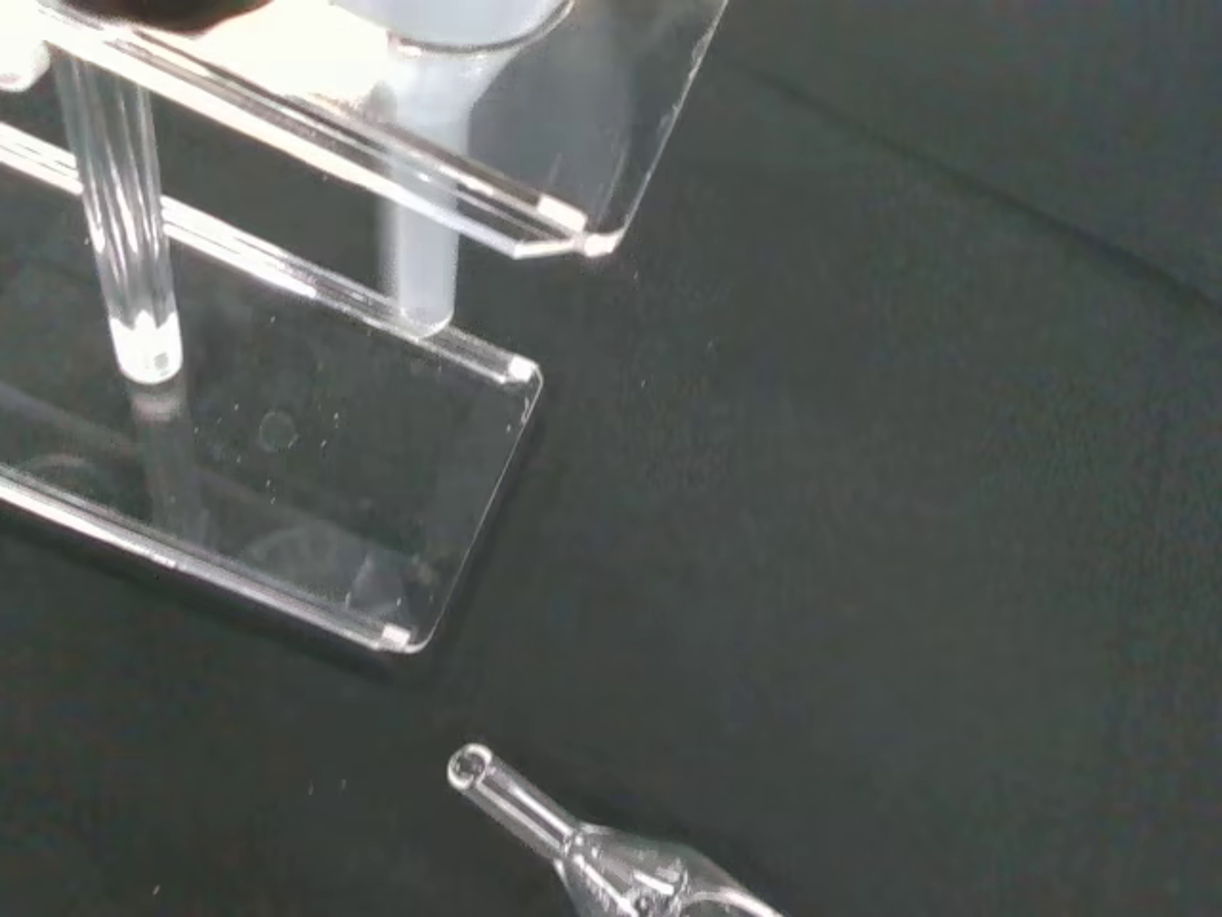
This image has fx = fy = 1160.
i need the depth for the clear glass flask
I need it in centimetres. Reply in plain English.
Relative to the camera, the clear glass flask sits at a depth of 29.7 centimetres.

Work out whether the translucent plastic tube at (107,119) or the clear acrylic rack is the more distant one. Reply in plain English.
From the camera's viewpoint, the farther of the translucent plastic tube at (107,119) and the clear acrylic rack is the clear acrylic rack.

